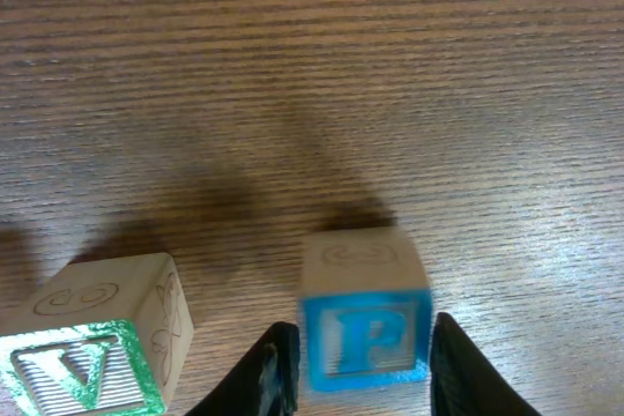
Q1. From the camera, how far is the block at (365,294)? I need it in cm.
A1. 8.6 centimeters

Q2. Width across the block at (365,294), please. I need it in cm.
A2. 2.9 centimeters

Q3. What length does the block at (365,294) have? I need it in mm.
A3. 42 millimeters

